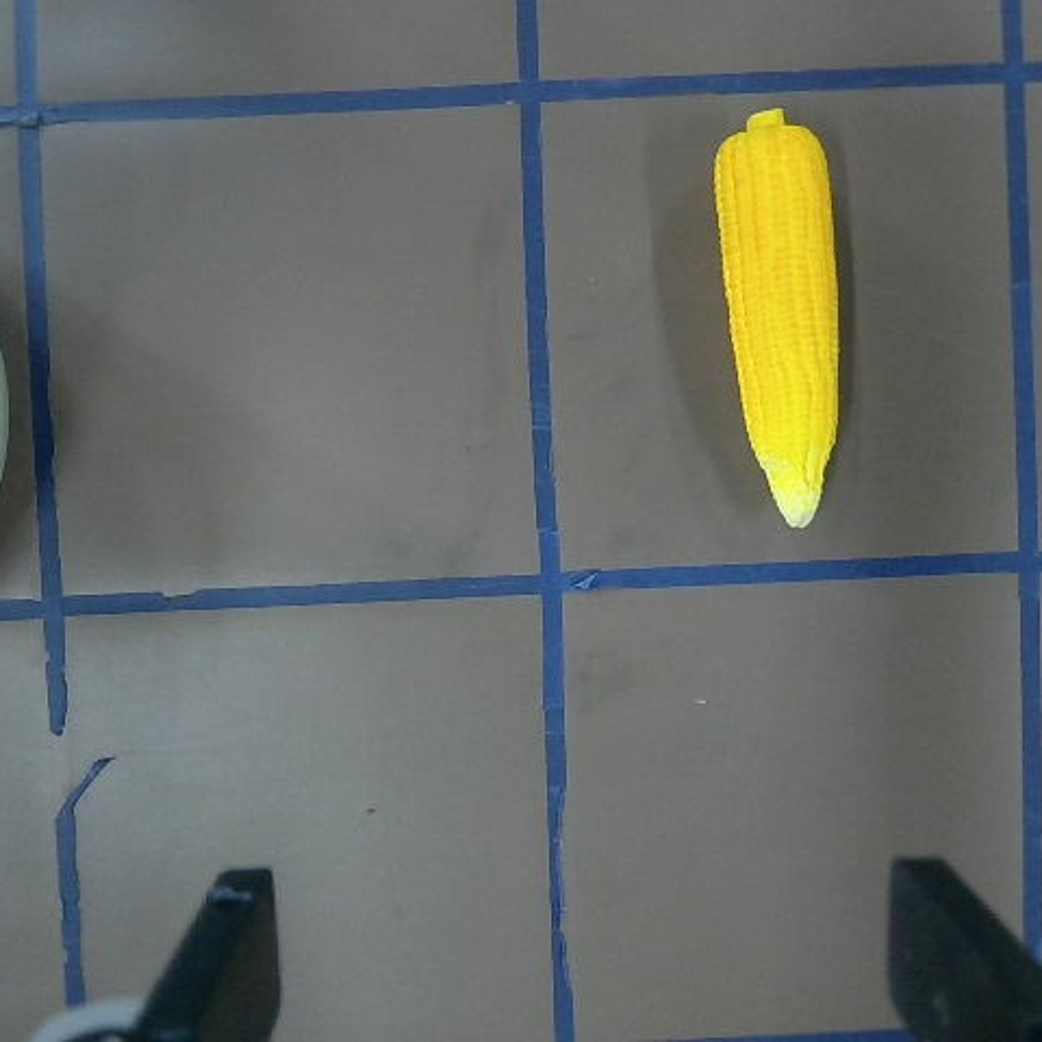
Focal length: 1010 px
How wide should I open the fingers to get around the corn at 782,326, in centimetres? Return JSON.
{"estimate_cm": 4.8}
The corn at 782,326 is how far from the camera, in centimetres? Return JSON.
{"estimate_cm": 44.7}
